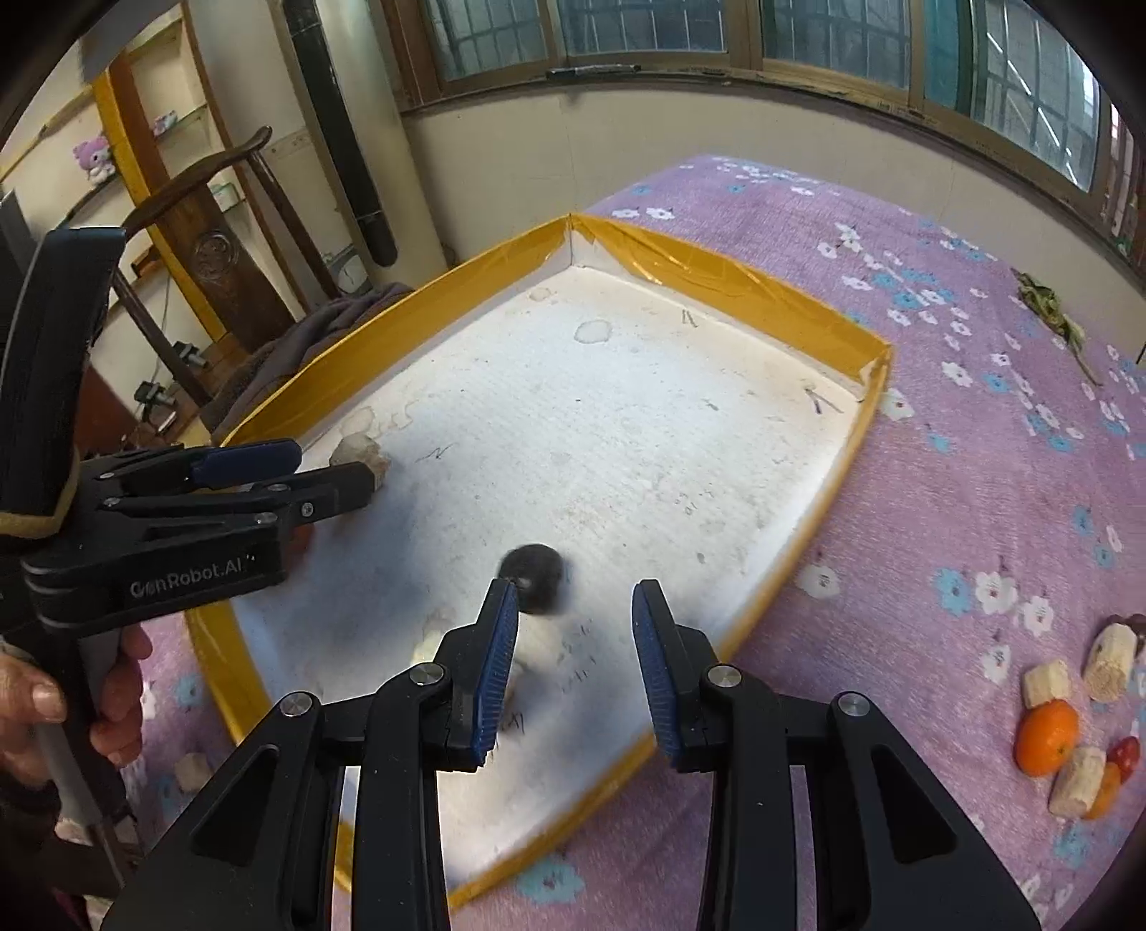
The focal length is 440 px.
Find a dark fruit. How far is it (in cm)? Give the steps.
Pixel: (535, 567)
Edges: (498, 569), (558, 585)
Size in the image = sqrt((558 - 498)^2 + (585 - 569)^2) = 62 px
True size: about 2.2 cm
Depth = focal length * true size / size in the image = 440 * 2.2 / 62 = 15.6 cm
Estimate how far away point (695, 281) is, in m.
0.24
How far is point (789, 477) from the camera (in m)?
0.18
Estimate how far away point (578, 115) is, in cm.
103.5
